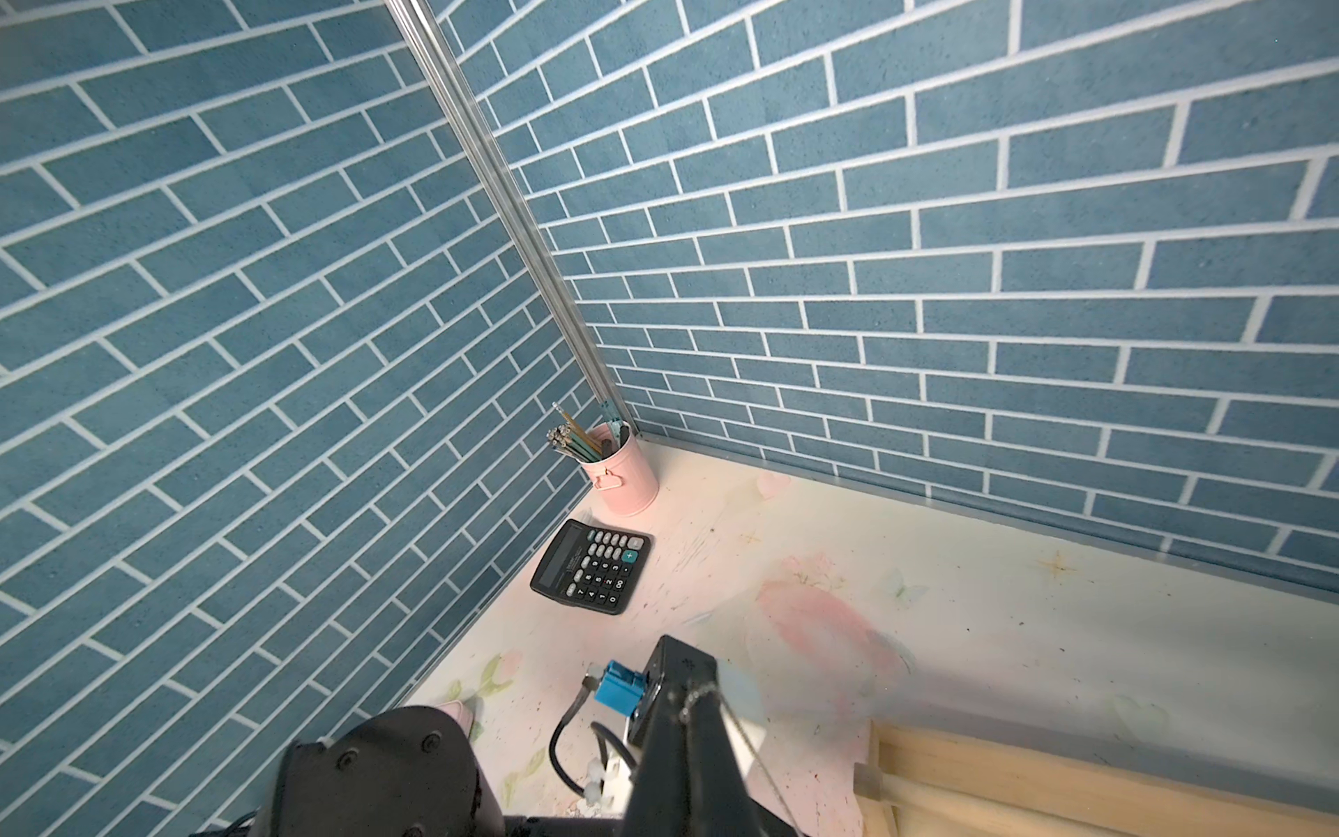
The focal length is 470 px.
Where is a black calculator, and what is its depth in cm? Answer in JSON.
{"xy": [593, 559], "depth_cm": 68.8}
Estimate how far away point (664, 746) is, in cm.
7.6
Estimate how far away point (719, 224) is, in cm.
53.3
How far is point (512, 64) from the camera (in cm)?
56.0
